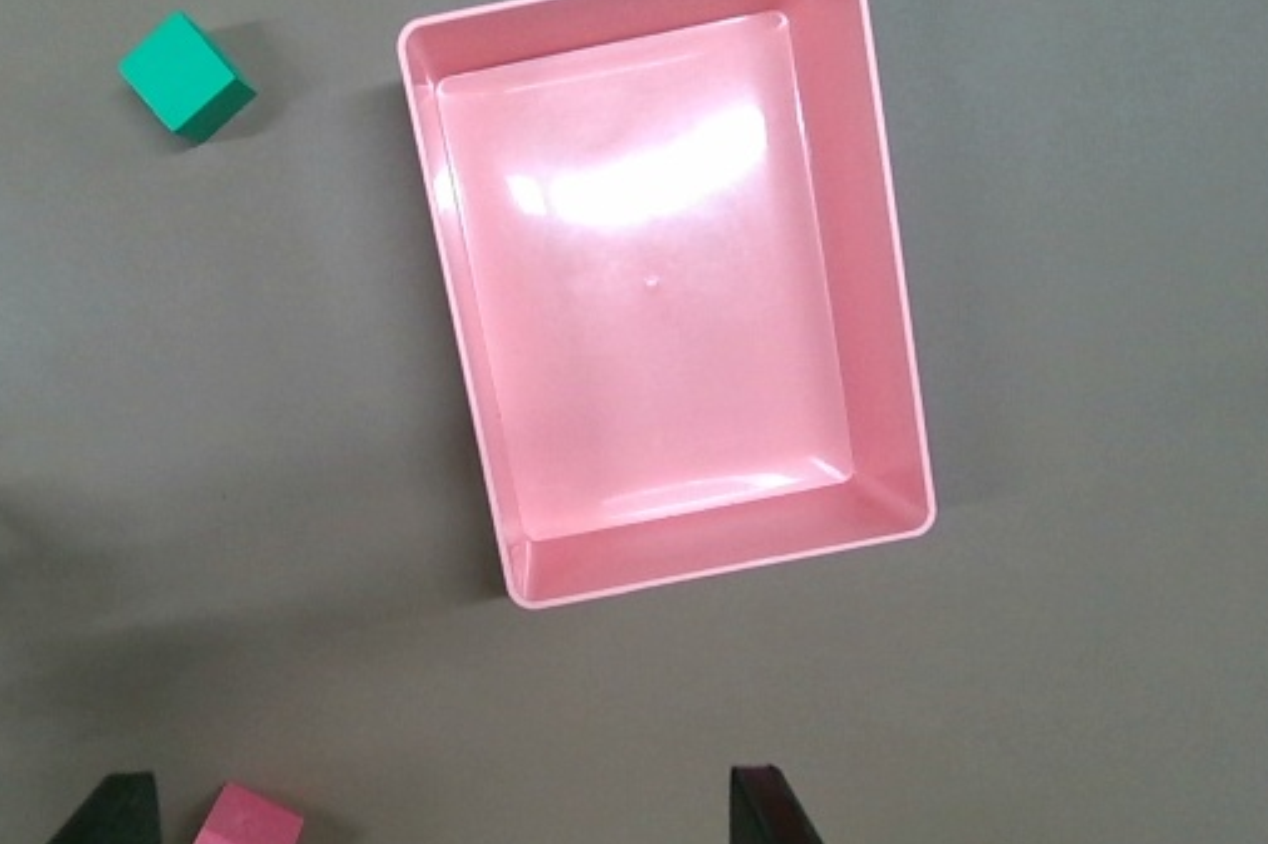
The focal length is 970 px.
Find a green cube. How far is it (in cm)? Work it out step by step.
Pixel: (194, 88)
Endpoints: (153, 109), (218, 50)
Size in the image = sqrt((218 - 153)^2 + (109 - 50)^2) = 88 px
Actual size ≈ 5.0 cm
Distance from the camera = focal length * actual size / size in the image = 970 * 5.0 / 88 = 55.1 cm
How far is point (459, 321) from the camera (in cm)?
51.7
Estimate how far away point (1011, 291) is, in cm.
60.8
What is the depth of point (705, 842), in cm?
67.2
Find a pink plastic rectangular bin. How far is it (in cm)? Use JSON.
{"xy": [657, 149], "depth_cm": 59.5}
